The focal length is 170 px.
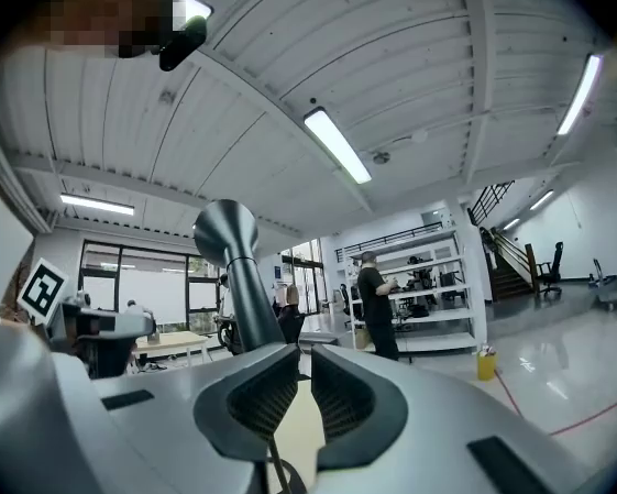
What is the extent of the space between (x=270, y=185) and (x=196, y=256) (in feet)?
10.954

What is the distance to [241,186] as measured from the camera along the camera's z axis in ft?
8.030

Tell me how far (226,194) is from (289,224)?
1.749 meters

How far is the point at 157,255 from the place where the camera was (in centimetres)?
342.6

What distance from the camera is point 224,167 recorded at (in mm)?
2015

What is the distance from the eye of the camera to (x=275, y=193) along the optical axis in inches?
108.54

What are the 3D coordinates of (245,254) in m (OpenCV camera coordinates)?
(-0.094, 0.011, 0.240)

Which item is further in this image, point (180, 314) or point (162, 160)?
point (180, 314)

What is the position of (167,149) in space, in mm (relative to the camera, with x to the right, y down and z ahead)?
(-1635, -1194, 1472)

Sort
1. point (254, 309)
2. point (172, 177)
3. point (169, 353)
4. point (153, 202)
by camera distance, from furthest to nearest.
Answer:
point (169, 353) → point (153, 202) → point (172, 177) → point (254, 309)

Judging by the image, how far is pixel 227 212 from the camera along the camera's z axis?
0.299 metres

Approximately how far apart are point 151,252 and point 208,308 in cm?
218.7

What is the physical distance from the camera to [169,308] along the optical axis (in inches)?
131.96

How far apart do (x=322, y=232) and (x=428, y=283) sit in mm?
2850

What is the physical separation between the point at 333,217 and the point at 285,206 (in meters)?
1.235

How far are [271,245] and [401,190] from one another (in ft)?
12.256

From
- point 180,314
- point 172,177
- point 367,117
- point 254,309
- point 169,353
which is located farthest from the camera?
point 180,314

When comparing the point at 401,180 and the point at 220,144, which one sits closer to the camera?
the point at 220,144

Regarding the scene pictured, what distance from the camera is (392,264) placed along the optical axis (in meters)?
7.325

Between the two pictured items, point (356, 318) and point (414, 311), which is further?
point (356, 318)

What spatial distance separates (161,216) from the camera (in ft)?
8.867

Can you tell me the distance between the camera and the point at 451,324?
2583 millimetres

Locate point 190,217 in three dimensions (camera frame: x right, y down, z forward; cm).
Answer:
(-242.7, -65.7, 302.3)
